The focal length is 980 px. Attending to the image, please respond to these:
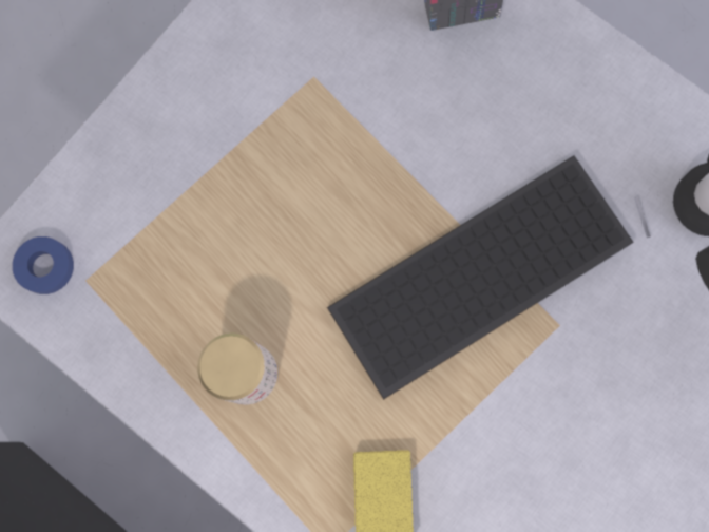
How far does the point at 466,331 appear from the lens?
45.65 inches

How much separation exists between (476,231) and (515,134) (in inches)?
5.50

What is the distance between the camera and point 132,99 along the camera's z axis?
1.260 meters

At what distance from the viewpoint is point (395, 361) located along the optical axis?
1.159 metres

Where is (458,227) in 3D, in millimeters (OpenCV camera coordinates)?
(127, -47, 1187)

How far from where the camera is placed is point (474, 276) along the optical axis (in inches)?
46.11

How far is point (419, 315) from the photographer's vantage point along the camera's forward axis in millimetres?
1167

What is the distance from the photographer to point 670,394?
1.148 meters

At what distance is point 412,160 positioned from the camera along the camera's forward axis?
1.221 meters

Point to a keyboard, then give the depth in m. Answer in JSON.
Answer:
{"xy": [479, 277], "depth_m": 1.171}

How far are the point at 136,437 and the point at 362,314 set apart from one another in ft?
2.819

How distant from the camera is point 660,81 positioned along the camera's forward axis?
48.00 inches

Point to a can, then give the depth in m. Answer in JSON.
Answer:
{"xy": [236, 369], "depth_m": 1.076}

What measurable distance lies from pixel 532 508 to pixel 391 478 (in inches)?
6.66

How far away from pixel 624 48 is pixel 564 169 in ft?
0.609

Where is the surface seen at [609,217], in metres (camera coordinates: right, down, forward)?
(0.309, -0.058, 1.173)
